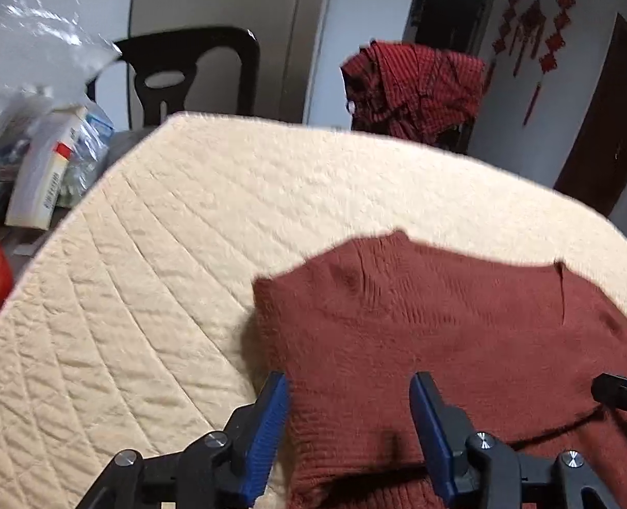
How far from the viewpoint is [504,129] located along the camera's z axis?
2330mm

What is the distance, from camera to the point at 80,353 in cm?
14.4

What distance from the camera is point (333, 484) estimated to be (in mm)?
99

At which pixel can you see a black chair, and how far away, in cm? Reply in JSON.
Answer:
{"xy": [186, 75], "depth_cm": 56.2}

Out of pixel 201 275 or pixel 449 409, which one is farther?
pixel 201 275

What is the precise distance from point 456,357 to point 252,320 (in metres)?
0.120

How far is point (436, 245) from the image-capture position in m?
0.247

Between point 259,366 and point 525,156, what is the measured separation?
106.94 inches

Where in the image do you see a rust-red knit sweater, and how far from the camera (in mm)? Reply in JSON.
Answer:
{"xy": [455, 333], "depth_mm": 174}

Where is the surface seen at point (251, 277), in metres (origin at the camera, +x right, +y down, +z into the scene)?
(-0.041, 0.015, 0.208)

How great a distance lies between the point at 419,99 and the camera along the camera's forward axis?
2.951ft

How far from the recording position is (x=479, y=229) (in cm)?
29.9

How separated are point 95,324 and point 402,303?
19.6cm

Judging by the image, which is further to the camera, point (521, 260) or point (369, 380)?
point (521, 260)

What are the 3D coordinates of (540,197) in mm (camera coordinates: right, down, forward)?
(370, -107, 424)

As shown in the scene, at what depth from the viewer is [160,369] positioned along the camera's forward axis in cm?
14.7

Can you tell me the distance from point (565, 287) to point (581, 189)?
2551 mm

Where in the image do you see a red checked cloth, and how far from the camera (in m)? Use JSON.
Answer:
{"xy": [413, 90], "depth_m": 0.887}

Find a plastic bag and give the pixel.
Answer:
[42, 49]

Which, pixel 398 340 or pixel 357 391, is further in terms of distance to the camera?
pixel 398 340

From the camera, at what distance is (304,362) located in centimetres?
13.7
